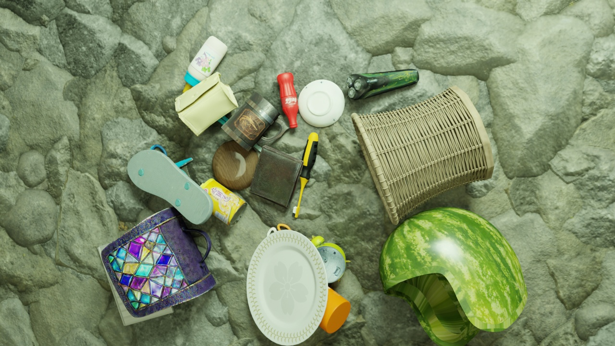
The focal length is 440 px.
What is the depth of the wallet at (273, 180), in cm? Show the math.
Edges: (285, 153), (268, 200)
Real span ~ 11.2 cm
Span in pixels = sqrt((285 - 268)**2 + (200 - 153)**2) = 50 px
Depth = focal length * real span / span in pixels = 440 * 11.2 / 50 = 98.6 cm
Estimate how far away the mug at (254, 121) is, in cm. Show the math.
Edges: (273, 105), (237, 143)
Real span ~ 11.4 cm
Span in pixels = sqrt((273 - 237)**2 + (143 - 105)**2) = 52 px
Depth = focal length * real span / span in pixels = 440 * 11.4 / 52 = 96.5 cm
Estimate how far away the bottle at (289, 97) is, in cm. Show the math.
Edges: (284, 72), (294, 128)
Real span ~ 12.3 cm
Span in pixels = sqrt((294 - 284)**2 + (128 - 72)**2) = 57 px
Depth = focal length * real span / span in pixels = 440 * 12.3 / 57 = 94.9 cm
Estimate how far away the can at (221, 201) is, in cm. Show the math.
Edges: (200, 185), (241, 215)
Real span ~ 11.6 cm
Span in pixels = sqrt((241 - 200)**2 + (215 - 185)**2) = 51 px
Depth = focal length * real span / span in pixels = 440 * 11.6 / 51 = 100.1 cm
